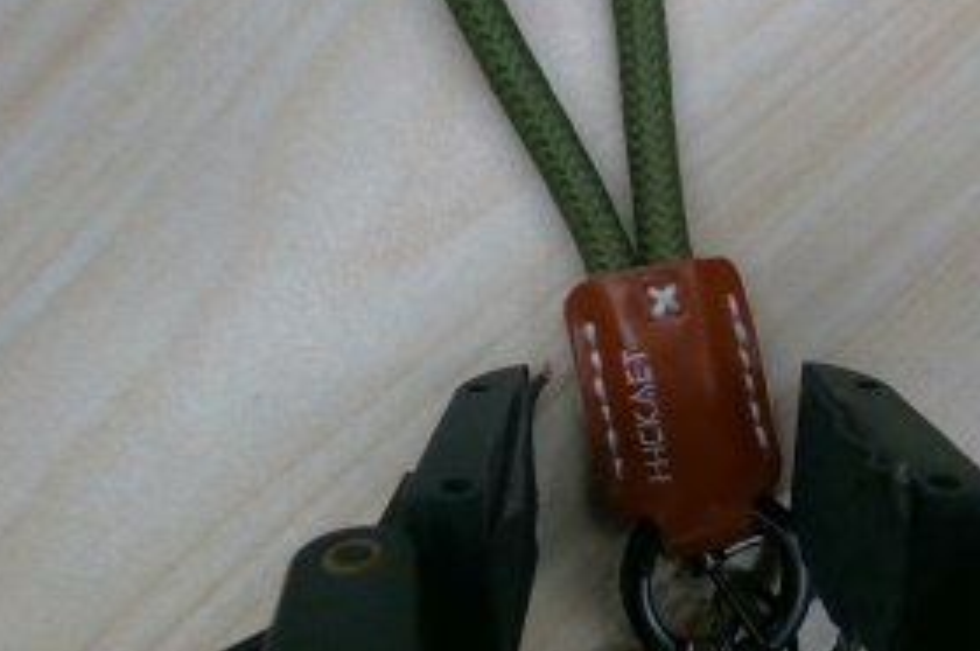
Input: Width of the orange tag at column 659, row 316 please. Round it.
Output: 2 cm
Input: How far away does the orange tag at column 659, row 316 sit from the point where this was shot? Round it.
Output: 10 cm
Input: How long is the orange tag at column 659, row 316 at its longest point? Round it.
Output: 4 cm
